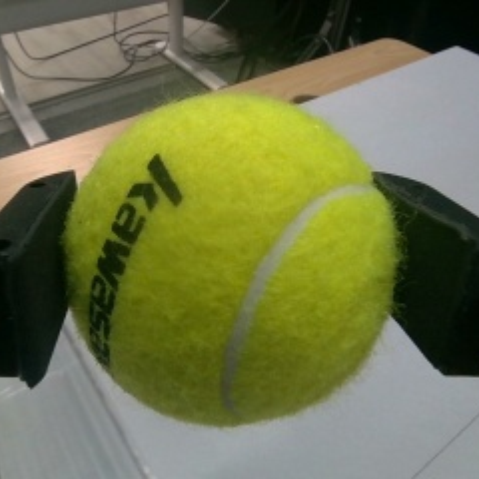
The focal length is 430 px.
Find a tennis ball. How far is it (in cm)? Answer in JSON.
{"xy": [230, 234], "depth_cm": 7.1}
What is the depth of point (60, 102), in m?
1.729
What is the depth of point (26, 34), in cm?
217.3
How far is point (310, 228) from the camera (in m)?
0.073
